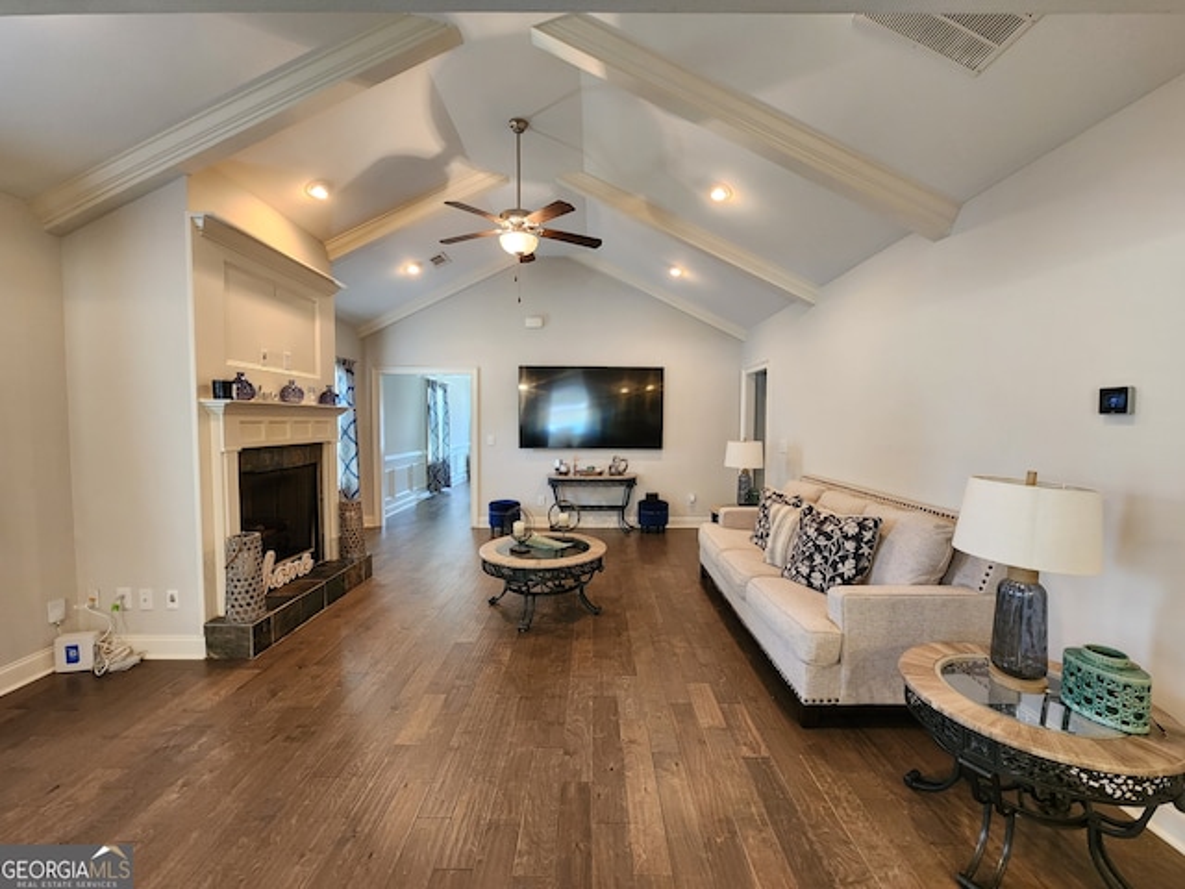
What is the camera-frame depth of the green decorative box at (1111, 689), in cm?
149.3
